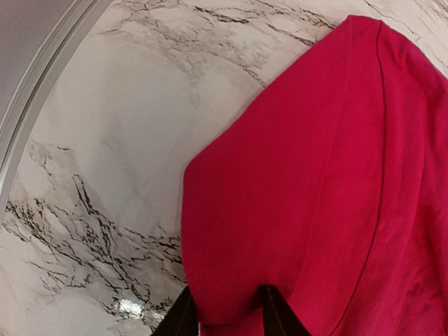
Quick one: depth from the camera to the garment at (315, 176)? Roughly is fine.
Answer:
10 centimeters
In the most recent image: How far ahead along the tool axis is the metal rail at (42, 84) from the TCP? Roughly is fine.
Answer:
5 centimeters
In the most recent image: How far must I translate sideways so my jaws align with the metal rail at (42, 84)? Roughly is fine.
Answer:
Left 11 centimeters
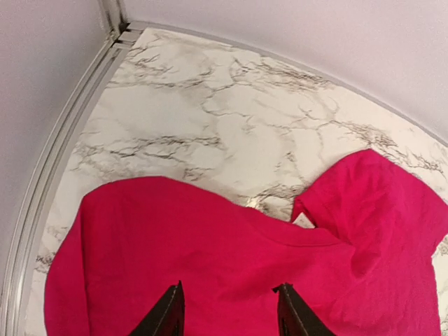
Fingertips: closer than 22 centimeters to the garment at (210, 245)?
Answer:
Yes
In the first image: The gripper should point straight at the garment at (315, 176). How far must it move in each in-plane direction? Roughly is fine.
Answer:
Right 4 centimeters, then up 4 centimeters
